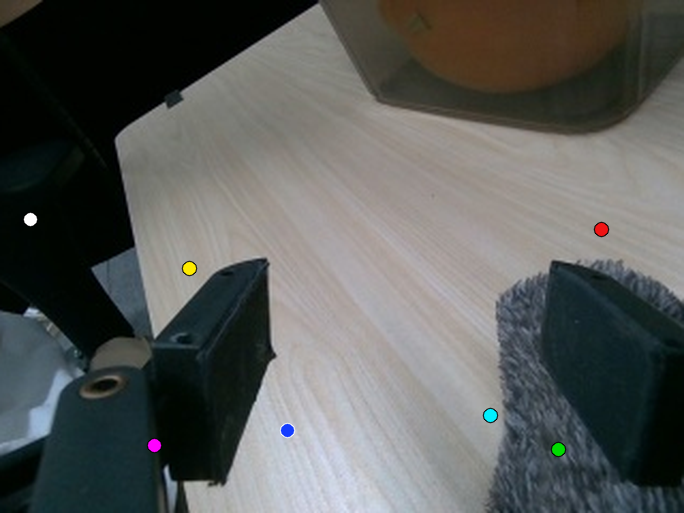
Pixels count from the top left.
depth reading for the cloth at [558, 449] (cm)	11.7
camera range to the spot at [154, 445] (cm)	5.6
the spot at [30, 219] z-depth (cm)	43.7
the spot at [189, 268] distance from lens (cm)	31.0
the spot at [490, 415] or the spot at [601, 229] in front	spot at [490, 415]
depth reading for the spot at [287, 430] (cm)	19.5
